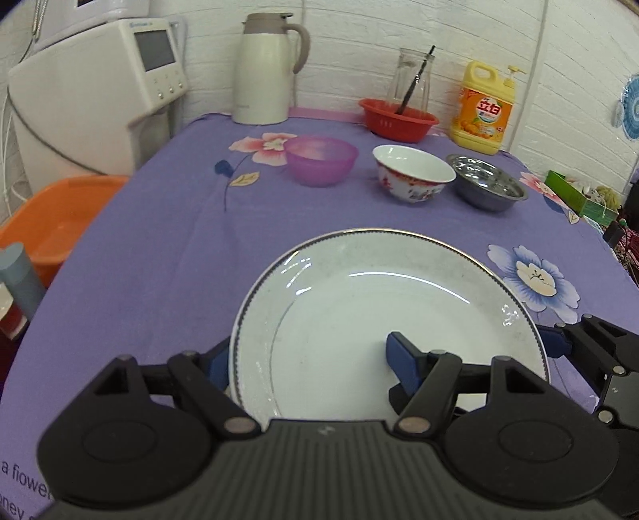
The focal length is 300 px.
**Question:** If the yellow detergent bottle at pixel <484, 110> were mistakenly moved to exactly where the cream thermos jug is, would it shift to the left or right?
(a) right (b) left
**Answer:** b

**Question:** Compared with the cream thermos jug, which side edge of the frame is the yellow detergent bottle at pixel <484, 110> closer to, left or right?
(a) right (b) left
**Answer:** a

